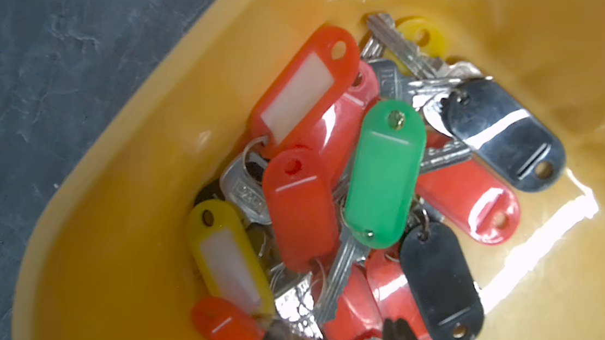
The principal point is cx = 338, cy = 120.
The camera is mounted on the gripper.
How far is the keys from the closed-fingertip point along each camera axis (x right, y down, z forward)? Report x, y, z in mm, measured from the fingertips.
(14, -33, 27)
